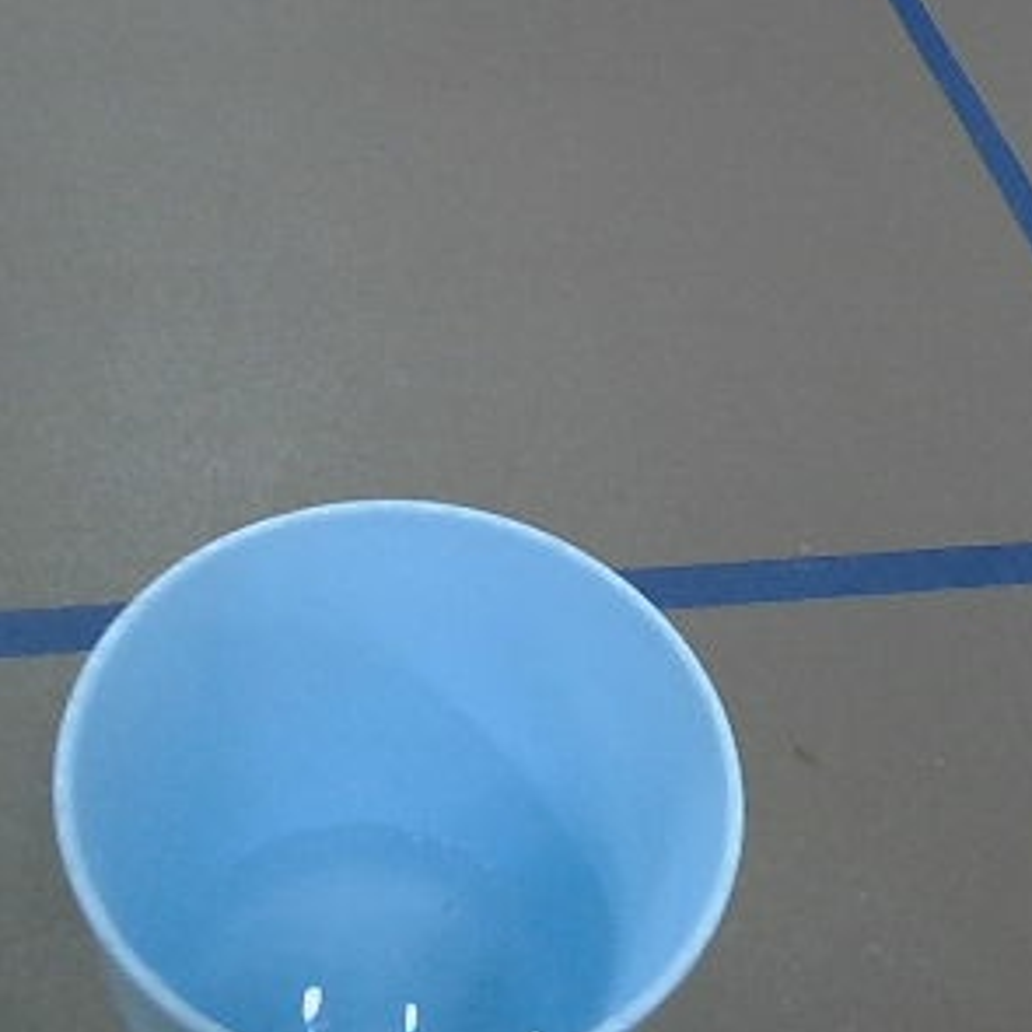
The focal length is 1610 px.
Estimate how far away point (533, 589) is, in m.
0.209
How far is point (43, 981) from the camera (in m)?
0.243
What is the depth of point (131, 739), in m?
0.198
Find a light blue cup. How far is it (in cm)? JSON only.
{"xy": [400, 806], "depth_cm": 24.5}
